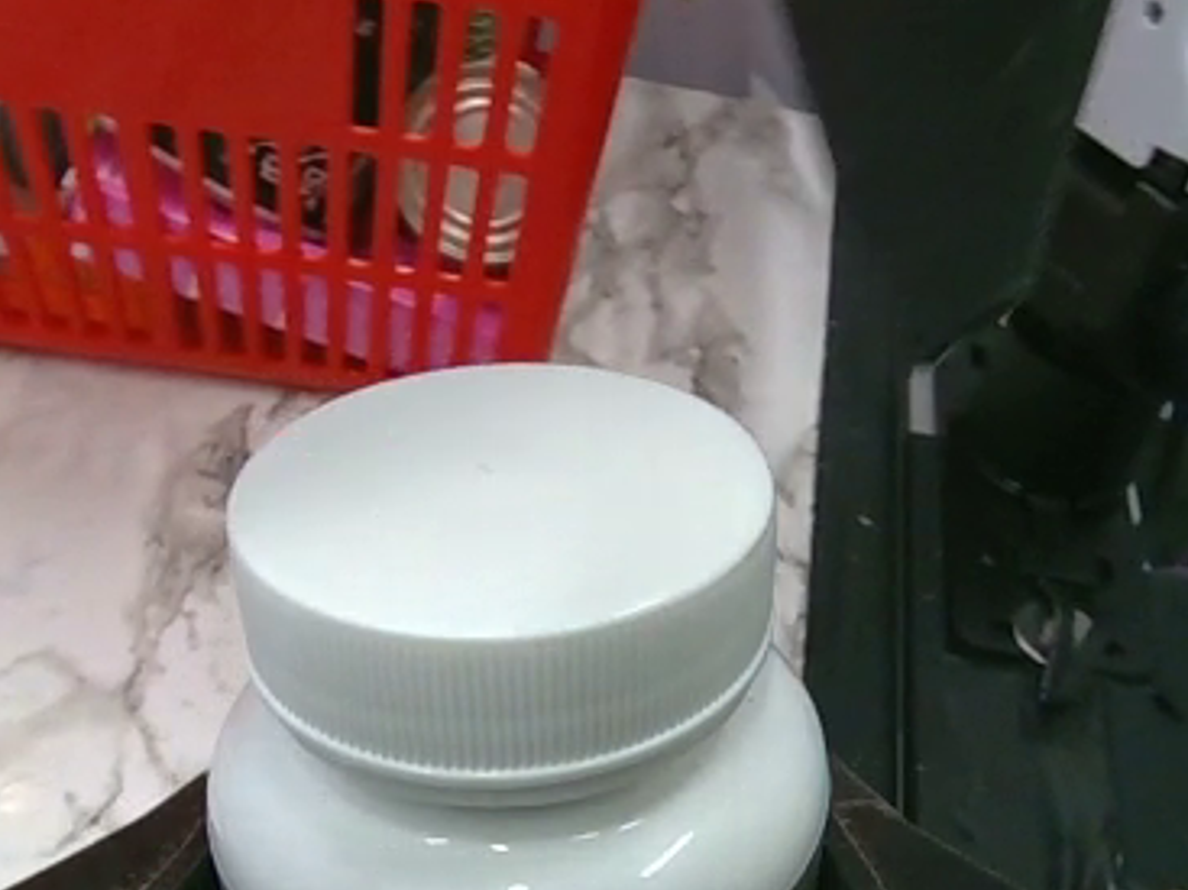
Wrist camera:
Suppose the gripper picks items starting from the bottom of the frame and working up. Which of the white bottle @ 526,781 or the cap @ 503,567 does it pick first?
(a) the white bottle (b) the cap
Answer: a
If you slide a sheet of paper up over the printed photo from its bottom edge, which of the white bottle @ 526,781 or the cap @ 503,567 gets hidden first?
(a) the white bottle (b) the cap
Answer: a
